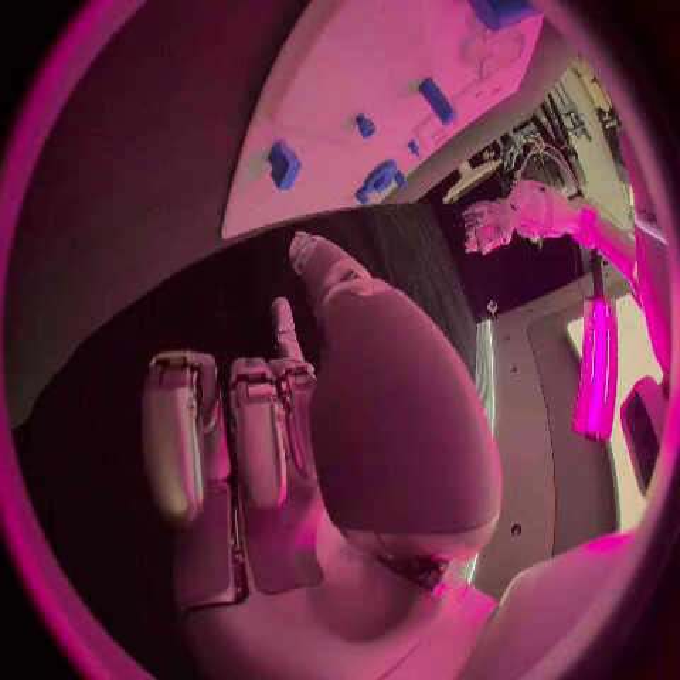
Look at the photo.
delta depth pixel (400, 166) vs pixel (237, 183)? 160 mm
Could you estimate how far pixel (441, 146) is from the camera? 275 mm
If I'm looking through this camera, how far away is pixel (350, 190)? 265 mm
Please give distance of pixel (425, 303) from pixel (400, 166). 1005 mm
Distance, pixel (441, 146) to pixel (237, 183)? 398 mm
